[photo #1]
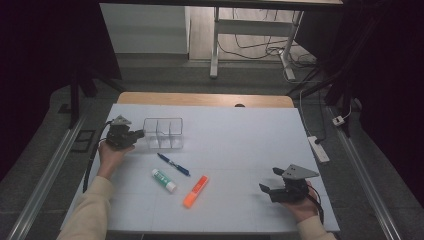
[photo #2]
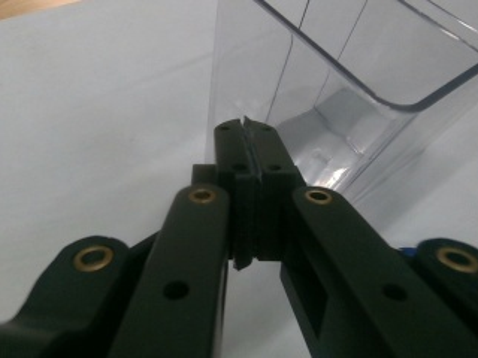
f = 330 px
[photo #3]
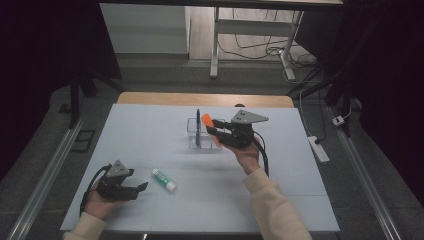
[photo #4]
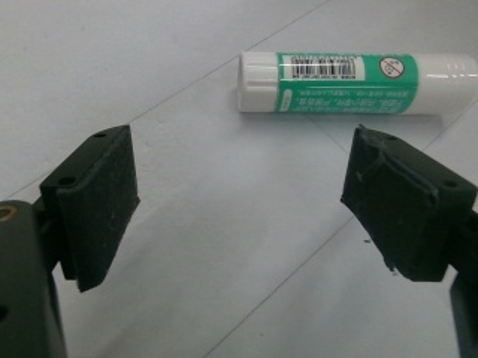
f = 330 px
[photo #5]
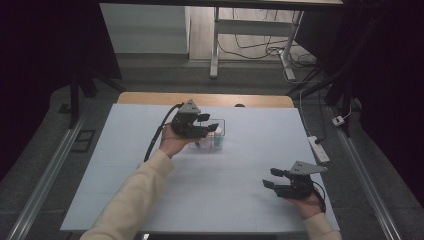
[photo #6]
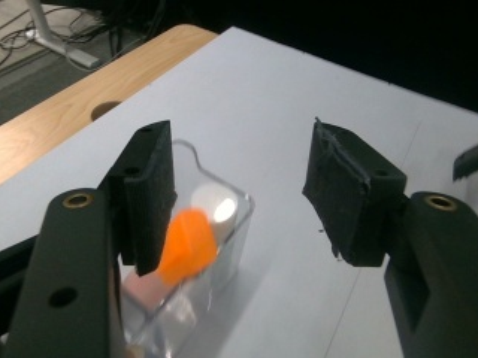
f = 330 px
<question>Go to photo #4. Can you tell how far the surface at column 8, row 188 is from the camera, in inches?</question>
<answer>Approximately 4.9 inches.</answer>
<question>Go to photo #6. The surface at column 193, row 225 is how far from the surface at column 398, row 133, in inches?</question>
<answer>Estimated: 12.6 inches.</answer>
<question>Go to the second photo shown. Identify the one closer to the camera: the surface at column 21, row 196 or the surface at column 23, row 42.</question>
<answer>Pretty sure it's the surface at column 21, row 196.</answer>
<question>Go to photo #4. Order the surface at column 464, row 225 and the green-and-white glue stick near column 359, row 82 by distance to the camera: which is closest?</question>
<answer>The closer one is the surface at column 464, row 225.</answer>
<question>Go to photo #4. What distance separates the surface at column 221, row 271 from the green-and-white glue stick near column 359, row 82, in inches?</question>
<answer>approx 3.6 inches</answer>
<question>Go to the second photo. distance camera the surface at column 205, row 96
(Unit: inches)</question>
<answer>I'd say 7.6 inches.</answer>
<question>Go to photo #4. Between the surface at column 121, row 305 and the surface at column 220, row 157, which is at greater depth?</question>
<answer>The surface at column 220, row 157, by depth.</answer>
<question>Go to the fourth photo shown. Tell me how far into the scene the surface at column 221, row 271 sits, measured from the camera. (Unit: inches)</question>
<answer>Maybe 4.7 inches.</answer>
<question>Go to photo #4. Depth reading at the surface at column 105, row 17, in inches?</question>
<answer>Maybe 6.5 inches.</answer>
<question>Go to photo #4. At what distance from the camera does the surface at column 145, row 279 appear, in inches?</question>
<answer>About 4.6 inches from the camera.</answer>
